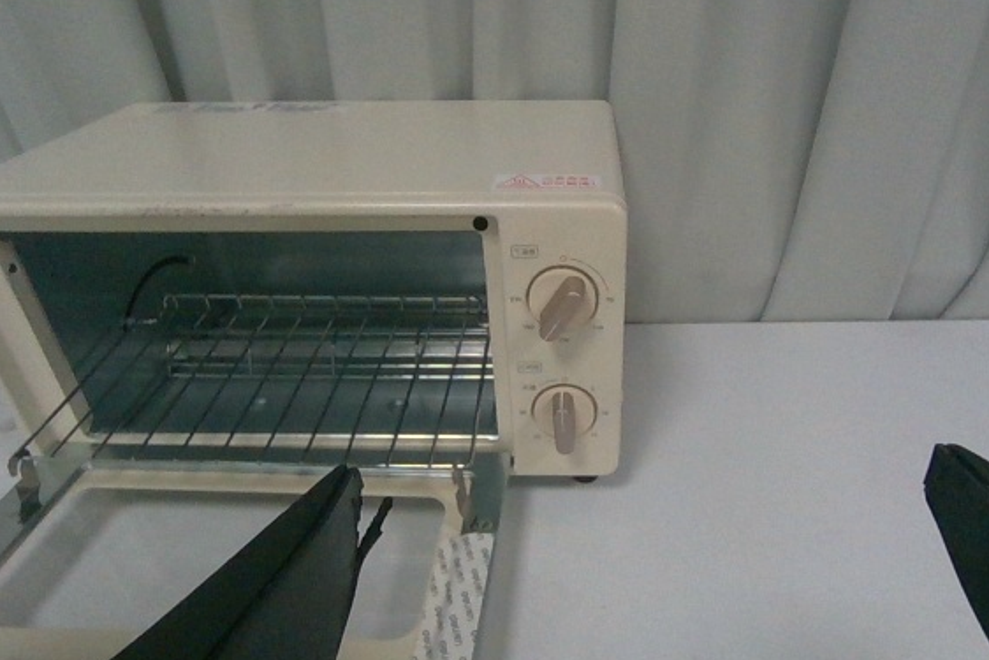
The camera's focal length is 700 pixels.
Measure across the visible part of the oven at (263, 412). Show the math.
Real span ≈ 34.9 cm
Edge pixels: (14, 412), (618, 412)
Span in pixels = 618 - 14 = 604 px
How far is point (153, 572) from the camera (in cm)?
39.7
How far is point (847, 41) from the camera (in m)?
0.471
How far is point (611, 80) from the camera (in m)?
0.498
